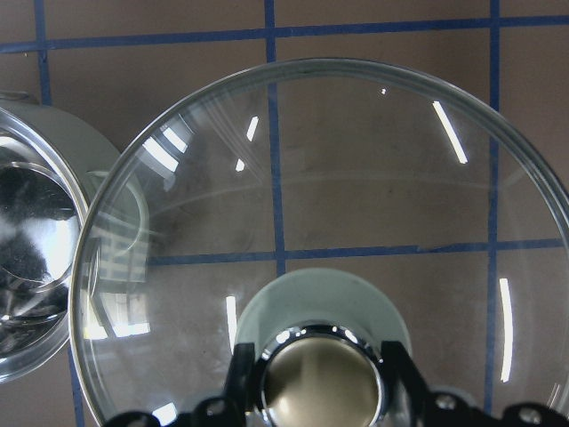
is pixel <113, 261> closer than 0.29 metres to the camera
Yes.
Which is nearer to us in this shot, pixel <156, 329> or pixel <236, 409>?
Pixel <236, 409> is closer to the camera.
Work out how far pixel <279, 312> is from the camera's viewpoint.
It's about 0.150 metres away.
Tell me which of pixel <157, 52> and pixel <141, 308> sits nearer to the lens.
That's pixel <141, 308>.
Work out how far pixel <244, 94> is from pixel <113, 261>.
They're about 0.106 metres apart.
What is the distance between the camera and pixel <244, 94>?
Somewhere near 0.197 metres.
